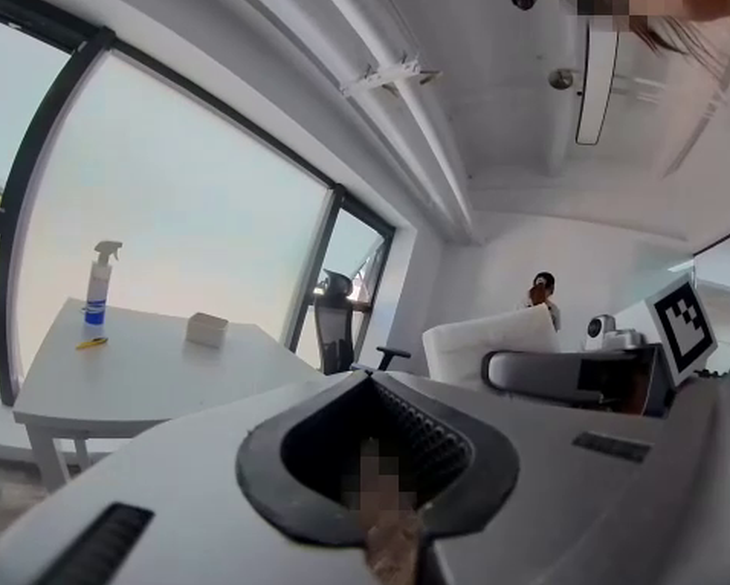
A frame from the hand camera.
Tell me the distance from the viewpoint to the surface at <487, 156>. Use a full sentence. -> The distance from the camera to the surface at <487, 156> is 2.59 m.
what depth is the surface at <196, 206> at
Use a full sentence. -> The range from the camera to the surface at <196, 206> is 0.98 m.
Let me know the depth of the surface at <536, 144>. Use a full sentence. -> Judging by eye, the surface at <536, 144> is 2.02 m from the camera.
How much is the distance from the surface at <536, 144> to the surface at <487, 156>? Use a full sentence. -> The surface at <536, 144> and the surface at <487, 156> are 0.70 m apart.
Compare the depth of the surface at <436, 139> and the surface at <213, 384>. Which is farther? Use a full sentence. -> In terms of distance to the camera, between the surface at <436, 139> and the surface at <213, 384> the larger belongs to the surface at <436, 139>.
